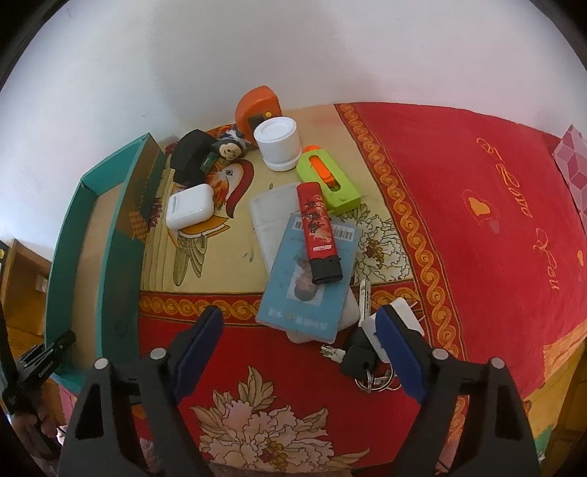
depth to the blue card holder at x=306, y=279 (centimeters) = 15.3
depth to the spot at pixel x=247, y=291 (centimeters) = 17.9
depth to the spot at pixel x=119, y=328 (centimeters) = 15.0
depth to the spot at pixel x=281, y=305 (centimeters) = 14.8
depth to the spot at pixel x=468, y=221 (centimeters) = 17.0
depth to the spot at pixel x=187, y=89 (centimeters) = 21.2
